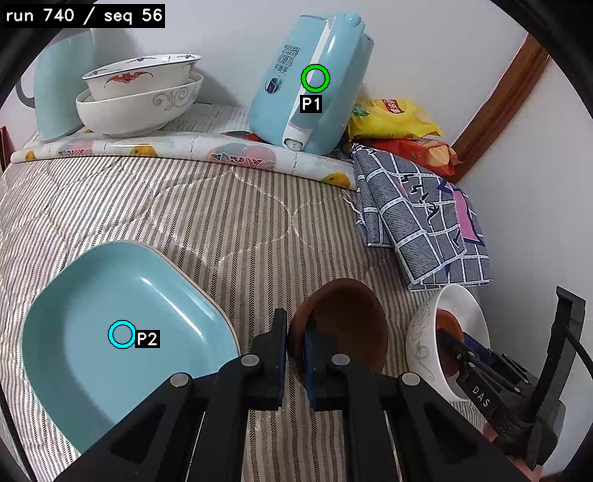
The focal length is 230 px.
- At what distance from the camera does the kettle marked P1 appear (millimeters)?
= 163
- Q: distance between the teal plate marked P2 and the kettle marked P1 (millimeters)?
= 266
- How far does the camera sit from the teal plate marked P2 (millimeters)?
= 121
